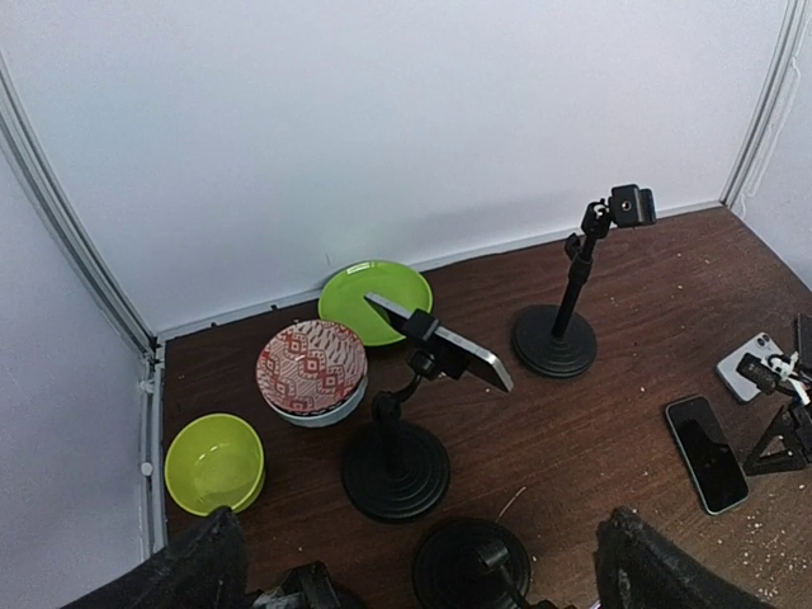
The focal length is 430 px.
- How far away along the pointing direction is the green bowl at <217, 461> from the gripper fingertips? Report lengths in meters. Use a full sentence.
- The axial distance from the jaws to the green bowl at <217, 461> is 0.252 meters.
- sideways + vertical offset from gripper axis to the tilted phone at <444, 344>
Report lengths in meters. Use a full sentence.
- Aligning the claw with the tilted phone at <444, 344> in the gripper frame takes 0.018 meters right and 0.070 meters down.
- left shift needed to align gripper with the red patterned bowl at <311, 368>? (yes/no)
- Yes.
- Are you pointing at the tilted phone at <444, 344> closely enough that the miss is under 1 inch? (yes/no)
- No.
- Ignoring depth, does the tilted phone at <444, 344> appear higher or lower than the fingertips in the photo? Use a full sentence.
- In the photo, the tilted phone at <444, 344> appears higher than the fingertips.
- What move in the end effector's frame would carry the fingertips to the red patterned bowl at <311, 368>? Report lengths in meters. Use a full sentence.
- The fingertips will meet the red patterned bowl at <311, 368> after a gripper-frame move of 0.127 meters left, 0.164 meters down and 0.348 meters forward.
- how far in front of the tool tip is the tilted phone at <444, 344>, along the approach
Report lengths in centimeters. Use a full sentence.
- The along-axis distance from the fingertips to the tilted phone at <444, 344> works out to 23.3 centimeters.
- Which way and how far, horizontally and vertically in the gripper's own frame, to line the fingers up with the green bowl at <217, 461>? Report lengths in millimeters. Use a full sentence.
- To line the gripper up with the green bowl at <217, 461> in its own frame, it should move 225 millimeters left and 230 millimeters down.
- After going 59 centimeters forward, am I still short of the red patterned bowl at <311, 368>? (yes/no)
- No.
